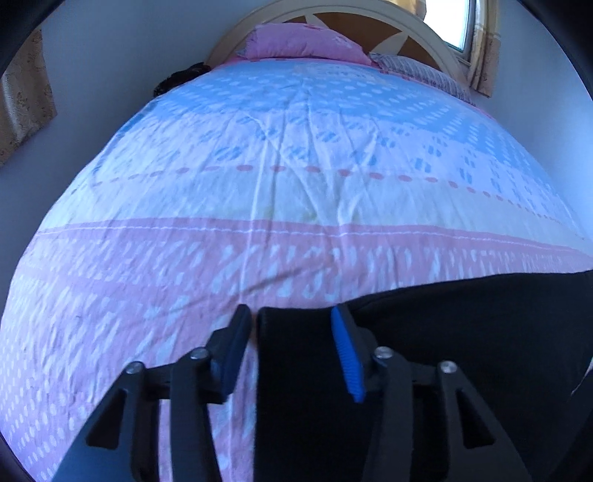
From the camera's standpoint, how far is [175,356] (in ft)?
0.337

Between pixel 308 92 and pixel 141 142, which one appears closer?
pixel 141 142

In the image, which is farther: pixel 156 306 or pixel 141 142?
pixel 141 142

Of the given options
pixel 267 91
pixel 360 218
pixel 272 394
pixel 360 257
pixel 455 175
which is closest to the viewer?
pixel 272 394

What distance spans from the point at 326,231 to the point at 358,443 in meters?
0.132

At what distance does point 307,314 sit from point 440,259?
112mm

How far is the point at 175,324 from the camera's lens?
11.3 centimetres

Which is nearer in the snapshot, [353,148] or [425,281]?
[425,281]

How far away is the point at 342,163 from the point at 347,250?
0.348 ft

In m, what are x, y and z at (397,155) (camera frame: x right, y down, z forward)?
(0.126, -0.114, 0.226)

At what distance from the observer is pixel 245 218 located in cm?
16.0

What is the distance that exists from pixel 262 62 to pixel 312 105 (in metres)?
0.658

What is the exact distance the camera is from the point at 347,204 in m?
0.173

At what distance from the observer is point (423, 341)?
0.105 meters

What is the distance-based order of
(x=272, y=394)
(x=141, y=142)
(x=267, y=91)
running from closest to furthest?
(x=272, y=394) < (x=141, y=142) < (x=267, y=91)

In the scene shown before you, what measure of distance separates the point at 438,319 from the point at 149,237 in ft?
0.670

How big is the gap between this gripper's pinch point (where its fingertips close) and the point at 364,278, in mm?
51

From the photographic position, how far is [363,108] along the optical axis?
1.065 feet

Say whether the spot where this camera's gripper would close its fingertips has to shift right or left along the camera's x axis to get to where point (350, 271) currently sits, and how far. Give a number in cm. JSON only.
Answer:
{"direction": "right", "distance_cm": 3.8}

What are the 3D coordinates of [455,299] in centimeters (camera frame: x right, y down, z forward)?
(10.9, 3.0, 11.8)

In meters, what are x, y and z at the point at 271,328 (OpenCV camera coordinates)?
(-0.009, 0.038, 0.110)

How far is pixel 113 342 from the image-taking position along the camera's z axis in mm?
101

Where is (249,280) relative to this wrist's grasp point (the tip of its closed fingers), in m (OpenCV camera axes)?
(-0.023, -0.019, 0.002)

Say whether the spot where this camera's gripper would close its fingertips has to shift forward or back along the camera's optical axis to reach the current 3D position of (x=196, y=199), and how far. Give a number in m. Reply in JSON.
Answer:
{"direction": "forward", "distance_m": 0.041}

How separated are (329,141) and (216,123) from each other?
0.157 m

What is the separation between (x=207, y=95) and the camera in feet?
1.201

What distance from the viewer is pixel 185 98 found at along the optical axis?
0.373 meters
